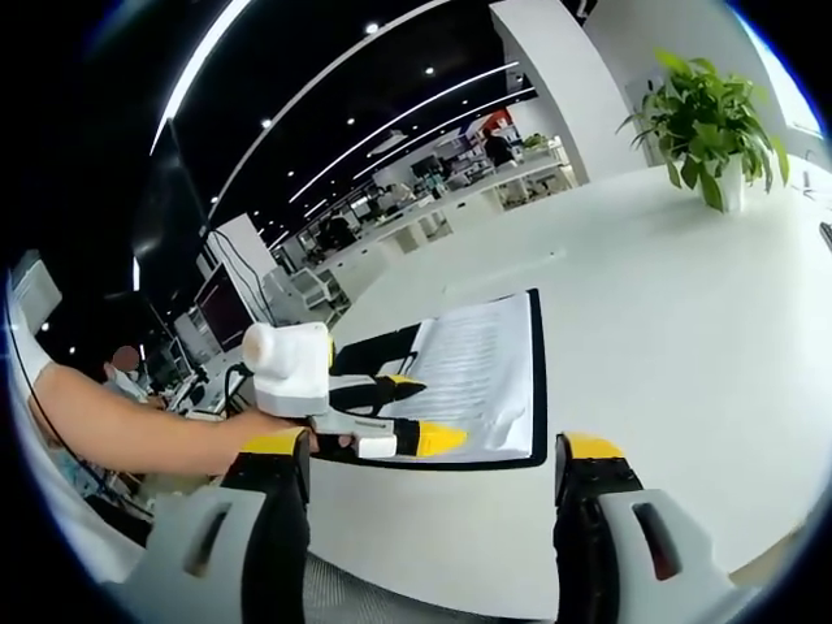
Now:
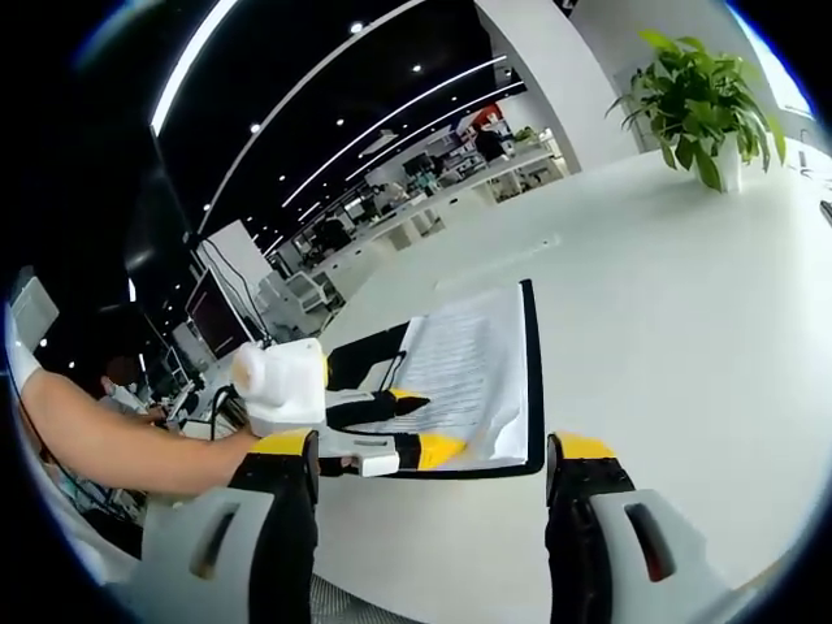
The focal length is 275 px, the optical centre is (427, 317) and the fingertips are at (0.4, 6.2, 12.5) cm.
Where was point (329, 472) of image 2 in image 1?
[327, 455]
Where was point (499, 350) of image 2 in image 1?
[506, 352]
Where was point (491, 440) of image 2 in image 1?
[497, 434]
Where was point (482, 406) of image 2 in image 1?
[489, 402]
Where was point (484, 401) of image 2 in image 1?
[490, 398]
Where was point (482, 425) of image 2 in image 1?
[489, 420]
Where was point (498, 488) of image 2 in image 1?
[503, 479]
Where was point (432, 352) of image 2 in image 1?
[441, 352]
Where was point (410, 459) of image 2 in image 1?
[408, 443]
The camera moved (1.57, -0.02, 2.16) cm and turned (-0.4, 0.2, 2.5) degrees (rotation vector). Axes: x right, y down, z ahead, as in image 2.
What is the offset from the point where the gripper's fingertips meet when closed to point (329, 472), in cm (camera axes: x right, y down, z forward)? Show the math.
Same point in image 1: (327, 455)
Lens distortion: too large to triangulate
Depth by eye ≈ 20.0 cm
Right of the camera ≈ -8.5 cm
Down from the camera ≈ 13.4 cm
Offset = (right, down, depth) - fingertips = (-8.5, 13.4, 20.0) - (0.4, 6.2, 12.5) = (-8.9, 7.2, 7.5) cm
Would the fingertips close on that exact spot? no
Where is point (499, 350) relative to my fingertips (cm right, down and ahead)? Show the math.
Same point in image 1: (506, 352)
Lens distortion: small
Without the rotation = (506, 352) rotated by (0.4, -0.2, -2.5) degrees = (506, 347)
Parallax in x = 506 - 499 = 7 px, too small to triangulate
Depth by eye ≈ 32.1 cm
Right of the camera ≈ 8.7 cm
Down from the camera ≈ 3.9 cm
Offset = (right, down, depth) - fingertips = (8.7, 3.9, 32.1) - (0.4, 6.2, 12.5) = (8.3, -2.3, 19.6) cm
Would the fingertips close on that exact spot? no
